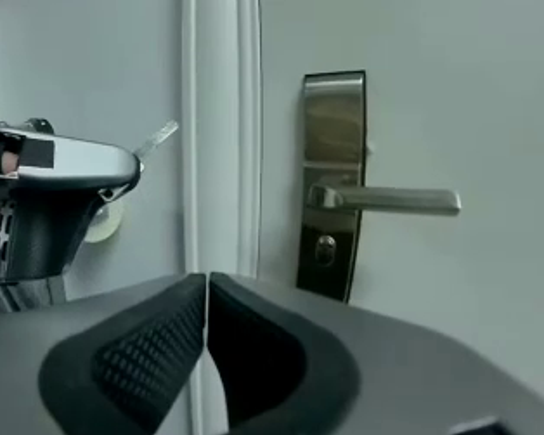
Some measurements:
From the lens, the keyhole at [323, 252] is about 0.332 metres away.
The z-distance from the camera to pixel [148, 219] is 0.460 metres.
The distance between the lens and the lever handle at [392, 203] is 0.234 metres.
Looking at pixel [352, 70] and pixel [96, 151], what sits nearer the lens is pixel [96, 151].
Along the camera's viewing axis, pixel [167, 49] is 0.341 metres out.
Judging by eye, pixel [198, 58] is 0.303 metres from the camera.
Seen from the camera, pixel [338, 87] lies at a depth of 0.272 metres.
Pixel [425, 44] is at a depth of 0.229 metres.
